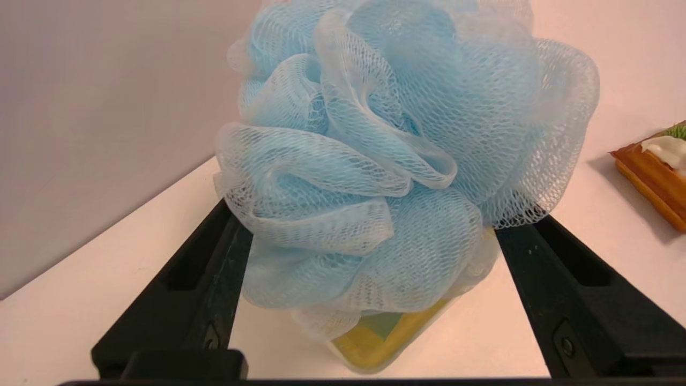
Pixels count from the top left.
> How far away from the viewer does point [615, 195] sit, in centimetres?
30.2 cm
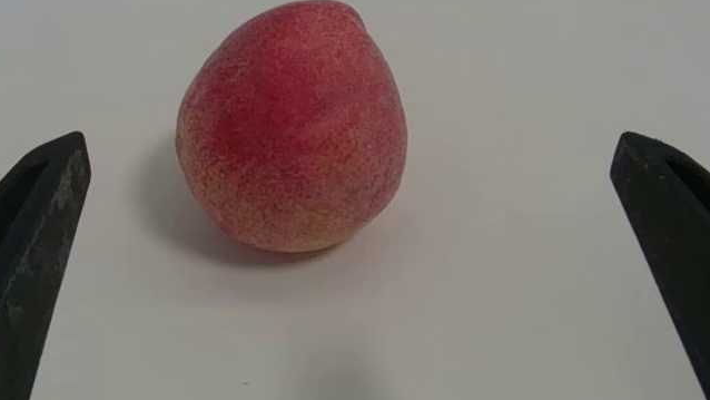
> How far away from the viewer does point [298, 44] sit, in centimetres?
19.9 cm
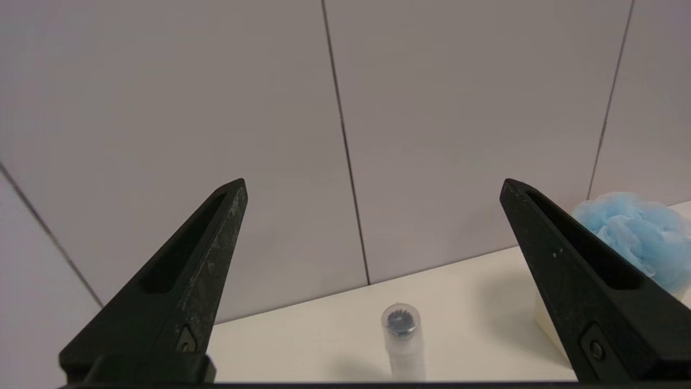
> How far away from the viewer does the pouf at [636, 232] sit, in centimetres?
36.4 cm
